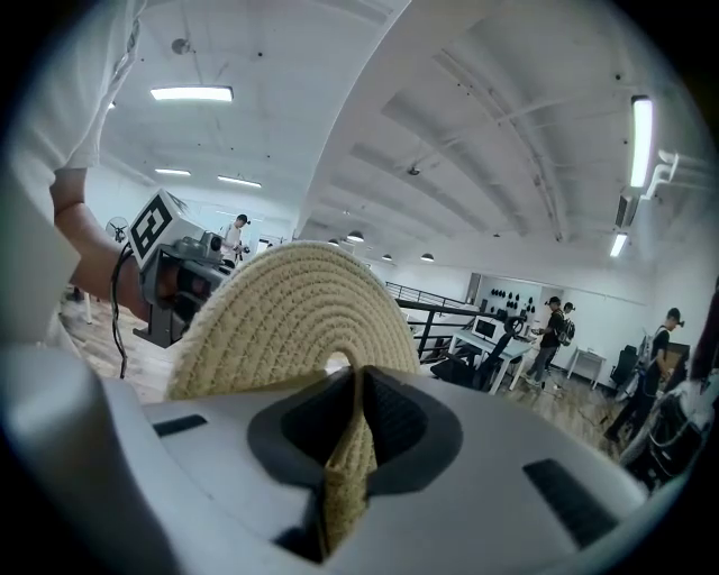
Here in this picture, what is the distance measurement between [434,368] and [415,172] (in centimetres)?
261.1

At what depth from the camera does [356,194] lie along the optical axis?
4.749 metres

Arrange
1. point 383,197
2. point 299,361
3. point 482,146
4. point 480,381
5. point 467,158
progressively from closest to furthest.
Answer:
point 299,361
point 480,381
point 482,146
point 467,158
point 383,197

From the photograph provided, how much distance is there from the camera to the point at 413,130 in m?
1.982

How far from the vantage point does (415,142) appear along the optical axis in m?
2.437

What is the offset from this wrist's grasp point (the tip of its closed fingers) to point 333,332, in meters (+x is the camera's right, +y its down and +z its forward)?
(-0.010, -0.021, 0.004)

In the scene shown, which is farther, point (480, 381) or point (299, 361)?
point (480, 381)

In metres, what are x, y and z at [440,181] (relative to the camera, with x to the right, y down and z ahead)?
(1.984, -2.483, 3.454)

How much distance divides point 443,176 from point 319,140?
2798 mm

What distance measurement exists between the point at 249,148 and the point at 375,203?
12.905 feet

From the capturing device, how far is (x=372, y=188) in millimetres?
4550

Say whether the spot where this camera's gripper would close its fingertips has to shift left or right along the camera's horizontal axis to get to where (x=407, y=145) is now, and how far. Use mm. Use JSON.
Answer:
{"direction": "right", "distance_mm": 933}

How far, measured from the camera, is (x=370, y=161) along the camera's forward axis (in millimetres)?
3205

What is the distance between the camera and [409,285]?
6363 mm

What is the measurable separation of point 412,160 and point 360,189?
6.566ft

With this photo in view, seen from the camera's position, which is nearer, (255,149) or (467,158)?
(467,158)

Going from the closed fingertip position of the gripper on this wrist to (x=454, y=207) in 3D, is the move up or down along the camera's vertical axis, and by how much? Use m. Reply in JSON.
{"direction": "up", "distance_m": 2.330}

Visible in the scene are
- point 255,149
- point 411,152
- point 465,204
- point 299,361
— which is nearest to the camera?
point 299,361

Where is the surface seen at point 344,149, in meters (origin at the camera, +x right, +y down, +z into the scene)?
(-0.111, -1.103, 1.167)

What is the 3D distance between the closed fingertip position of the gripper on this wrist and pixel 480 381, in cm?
169.9

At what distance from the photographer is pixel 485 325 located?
1749mm

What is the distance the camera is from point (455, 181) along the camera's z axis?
3231 mm

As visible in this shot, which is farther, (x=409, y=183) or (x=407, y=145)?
(x=409, y=183)

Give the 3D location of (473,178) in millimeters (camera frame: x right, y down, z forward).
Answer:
(2248, -2085, 2600)

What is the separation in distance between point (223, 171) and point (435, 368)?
694.1 centimetres

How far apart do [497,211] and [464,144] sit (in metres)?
2.659

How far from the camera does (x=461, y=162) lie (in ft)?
7.819
